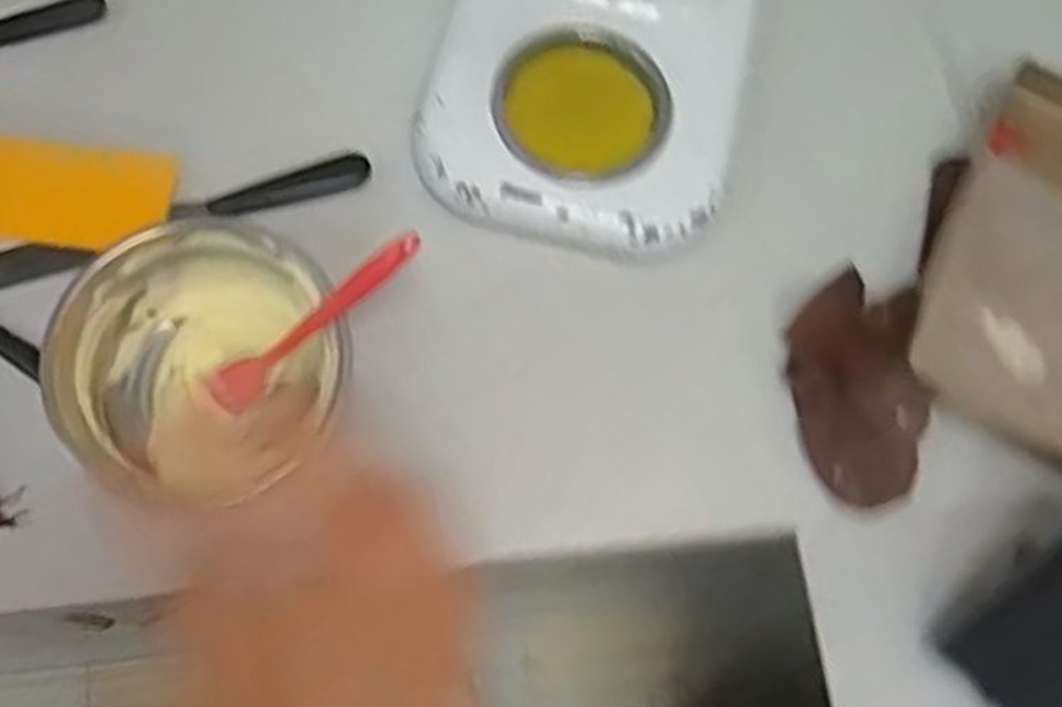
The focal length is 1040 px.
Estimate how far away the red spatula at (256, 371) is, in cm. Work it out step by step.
Edge pixels: (214, 400), (420, 245)
Physical span ~ 16.8 cm
Span in pixels = sqrt((420 - 214)**2 + (400 - 245)**2) = 258 px
Distance = focal length * physical span / span in pixels = 1040 * 16.8 / 258 = 67.7 cm
